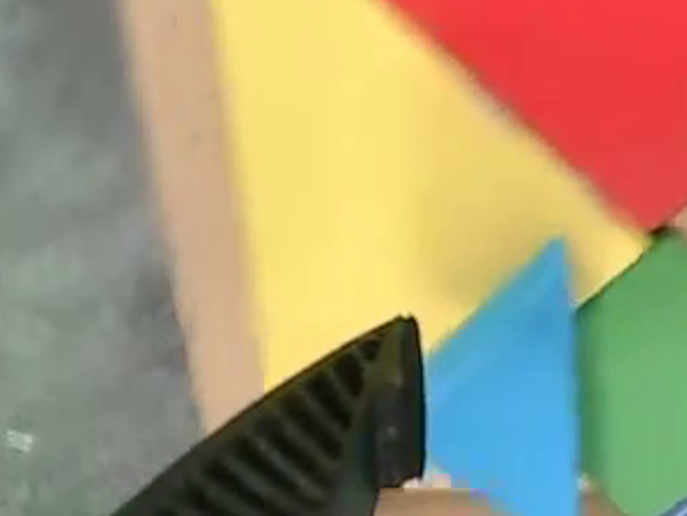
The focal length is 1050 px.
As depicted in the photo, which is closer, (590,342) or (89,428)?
(590,342)

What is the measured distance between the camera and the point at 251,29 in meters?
0.118

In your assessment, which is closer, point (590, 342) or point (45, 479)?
point (590, 342)

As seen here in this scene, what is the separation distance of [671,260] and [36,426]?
97 mm

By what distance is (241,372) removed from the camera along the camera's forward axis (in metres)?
0.145

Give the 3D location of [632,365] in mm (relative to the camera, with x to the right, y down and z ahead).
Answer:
(38, 14, 137)

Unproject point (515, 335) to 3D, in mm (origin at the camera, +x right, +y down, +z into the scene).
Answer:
(20, 9, 122)

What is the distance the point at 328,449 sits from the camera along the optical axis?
10.4 cm

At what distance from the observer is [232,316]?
0.459ft

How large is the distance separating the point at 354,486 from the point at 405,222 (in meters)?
0.036

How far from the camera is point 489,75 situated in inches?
4.57

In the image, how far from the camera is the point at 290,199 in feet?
0.423

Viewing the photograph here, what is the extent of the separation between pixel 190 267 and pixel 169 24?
3.2 cm

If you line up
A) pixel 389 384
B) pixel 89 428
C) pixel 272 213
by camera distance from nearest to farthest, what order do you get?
pixel 389 384
pixel 272 213
pixel 89 428

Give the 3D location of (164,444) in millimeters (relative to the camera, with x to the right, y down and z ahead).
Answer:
(-26, 28, 167)

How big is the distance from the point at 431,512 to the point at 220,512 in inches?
2.76

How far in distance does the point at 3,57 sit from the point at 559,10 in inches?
2.65

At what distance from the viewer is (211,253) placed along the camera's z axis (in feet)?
0.443

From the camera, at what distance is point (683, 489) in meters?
0.148

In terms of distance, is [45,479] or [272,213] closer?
[272,213]

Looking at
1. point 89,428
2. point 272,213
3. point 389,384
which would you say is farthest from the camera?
point 89,428

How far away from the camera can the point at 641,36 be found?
11.2 centimetres

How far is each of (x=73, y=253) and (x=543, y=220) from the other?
0.064 meters
